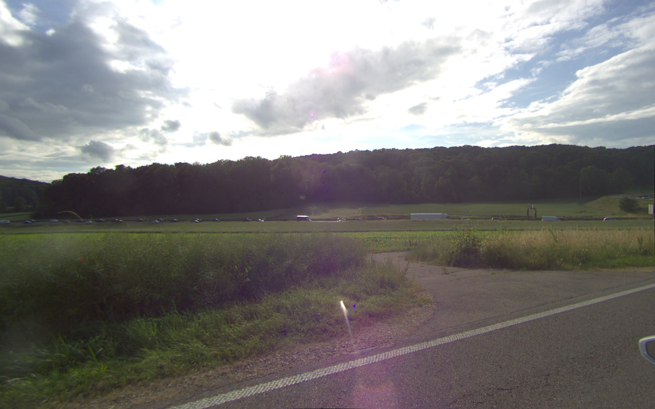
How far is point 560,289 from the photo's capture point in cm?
643

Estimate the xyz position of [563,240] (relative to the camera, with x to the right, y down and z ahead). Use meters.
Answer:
(8.25, 1.13, 11.87)

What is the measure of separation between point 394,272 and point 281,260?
2.57 meters

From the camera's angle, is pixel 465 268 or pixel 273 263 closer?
pixel 273 263

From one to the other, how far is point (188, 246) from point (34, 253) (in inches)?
74.2

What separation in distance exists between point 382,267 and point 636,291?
4732 millimetres

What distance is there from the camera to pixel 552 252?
11.1m

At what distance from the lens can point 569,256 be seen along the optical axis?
10.8m

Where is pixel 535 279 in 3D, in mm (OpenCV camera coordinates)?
(4625, 1569, 7547)

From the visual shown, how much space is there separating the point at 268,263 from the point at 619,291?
6587 millimetres

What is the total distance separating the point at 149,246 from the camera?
4943mm

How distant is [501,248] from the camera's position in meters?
11.5

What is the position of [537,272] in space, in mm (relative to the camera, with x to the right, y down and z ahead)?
(5296, 1608, 8567)

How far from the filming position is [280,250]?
664 cm

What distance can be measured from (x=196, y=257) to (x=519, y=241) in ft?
33.6

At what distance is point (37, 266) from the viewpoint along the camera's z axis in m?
4.09

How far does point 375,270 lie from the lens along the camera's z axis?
24.7 ft

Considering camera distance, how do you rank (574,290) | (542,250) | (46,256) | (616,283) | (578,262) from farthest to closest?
(542,250) → (578,262) → (616,283) → (574,290) → (46,256)

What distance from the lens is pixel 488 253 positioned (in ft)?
38.9

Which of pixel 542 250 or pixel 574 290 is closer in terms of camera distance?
pixel 574 290

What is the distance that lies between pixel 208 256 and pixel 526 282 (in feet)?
21.1

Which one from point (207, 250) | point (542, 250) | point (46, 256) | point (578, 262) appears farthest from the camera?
point (542, 250)

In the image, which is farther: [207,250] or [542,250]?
[542,250]
